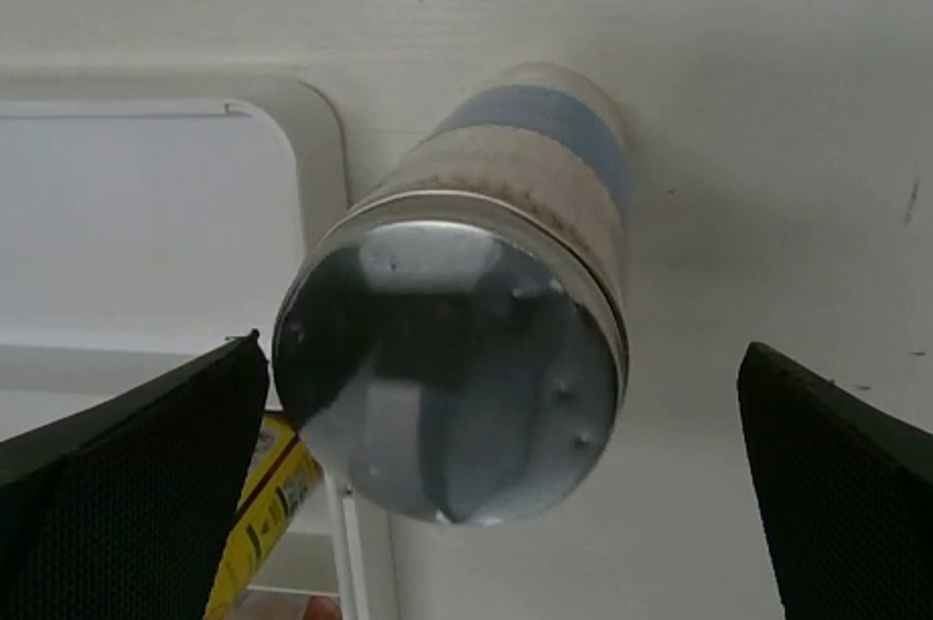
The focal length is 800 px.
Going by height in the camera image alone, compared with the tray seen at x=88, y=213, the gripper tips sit lower.
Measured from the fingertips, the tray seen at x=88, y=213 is 0.210 m away.
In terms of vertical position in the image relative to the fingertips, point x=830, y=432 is further down.
